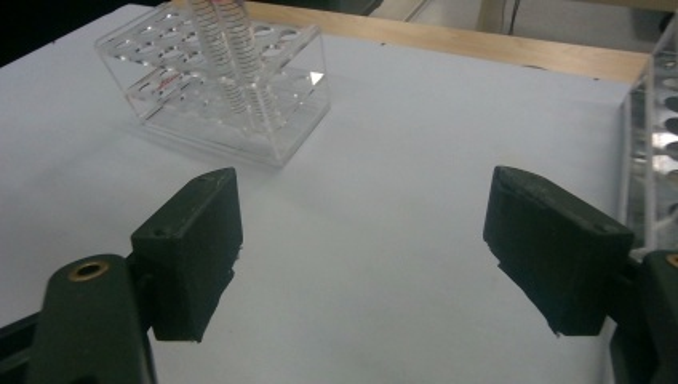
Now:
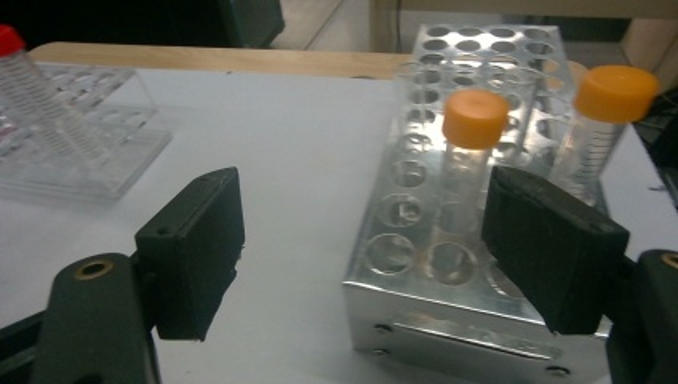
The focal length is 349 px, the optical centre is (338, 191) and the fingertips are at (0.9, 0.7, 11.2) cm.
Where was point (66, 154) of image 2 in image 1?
[238, 112]
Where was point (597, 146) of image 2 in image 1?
out of view
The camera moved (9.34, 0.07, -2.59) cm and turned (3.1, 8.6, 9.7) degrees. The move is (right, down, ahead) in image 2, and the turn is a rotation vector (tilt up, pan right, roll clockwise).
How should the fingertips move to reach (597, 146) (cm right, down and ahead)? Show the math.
Same point in image 1: out of view, so can't triangulate
Depth by eye ≈ 12.6 cm
Right of the camera = (x − centre x) × depth ÷ focal length = (597 − 338) × 12.6 ÷ 349 = 9.4 cm
Down from the camera = (y − centre y) × depth ÷ focal length = (146 − 191) × 12.6 ÷ 349 = -1.6 cm
Offset = (right, down, depth) − fingertips = (9.4, -1.6, 12.6) − (0.9, 0.7, 11.2) = (8.5, -2.3, 1.4) cm
Is that point where the fingertips would close? no
